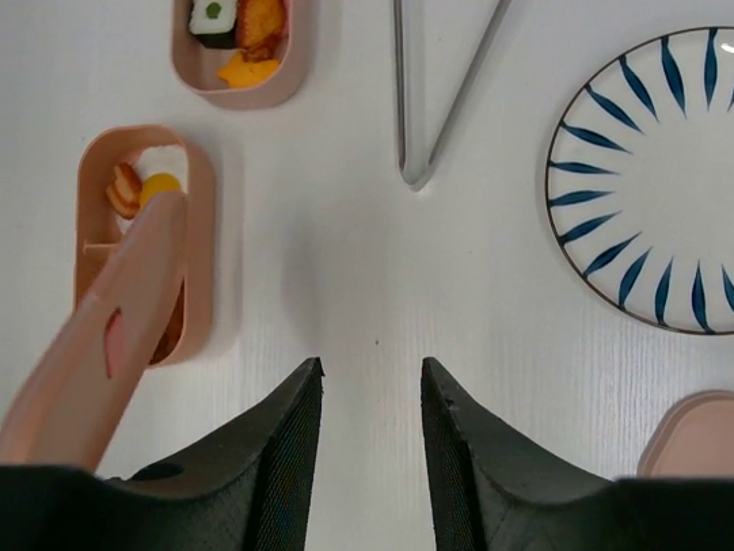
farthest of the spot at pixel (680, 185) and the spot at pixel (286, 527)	The spot at pixel (680, 185)
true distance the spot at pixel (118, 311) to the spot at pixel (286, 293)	178 millimetres
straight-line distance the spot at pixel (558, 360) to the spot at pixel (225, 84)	340 millimetres
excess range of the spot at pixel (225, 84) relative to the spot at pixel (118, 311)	191 millimetres
